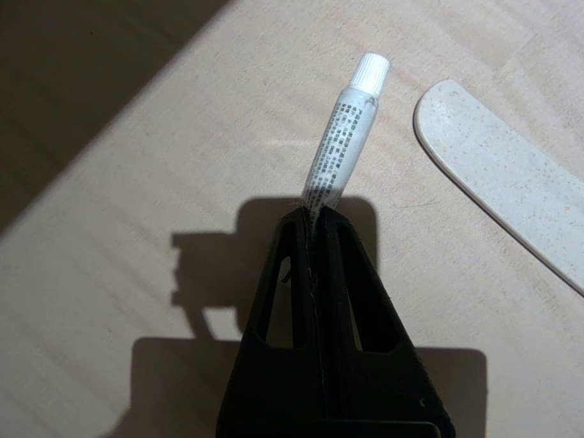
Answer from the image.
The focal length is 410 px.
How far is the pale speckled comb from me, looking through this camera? 12.2 cm
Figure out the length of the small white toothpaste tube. 5.0 cm
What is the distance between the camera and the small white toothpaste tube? 12.0 cm
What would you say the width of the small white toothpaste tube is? 1.2 cm
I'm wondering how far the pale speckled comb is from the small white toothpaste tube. 6.3 cm
